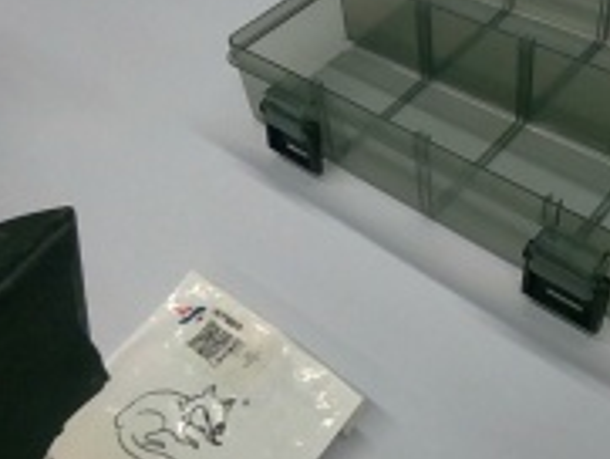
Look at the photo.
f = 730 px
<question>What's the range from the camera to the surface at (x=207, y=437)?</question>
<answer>around 0.217 m</answer>
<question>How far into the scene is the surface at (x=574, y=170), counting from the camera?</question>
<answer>around 0.264 m</answer>
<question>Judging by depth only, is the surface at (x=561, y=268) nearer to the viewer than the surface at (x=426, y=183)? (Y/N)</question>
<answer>Y</answer>
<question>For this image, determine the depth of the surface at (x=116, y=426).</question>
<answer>around 0.231 m</answer>
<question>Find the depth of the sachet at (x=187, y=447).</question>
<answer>around 0.219 m</answer>
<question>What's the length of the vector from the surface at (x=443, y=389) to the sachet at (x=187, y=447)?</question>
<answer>around 0.077 m</answer>
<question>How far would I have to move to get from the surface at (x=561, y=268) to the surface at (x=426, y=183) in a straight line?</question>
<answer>around 0.058 m</answer>
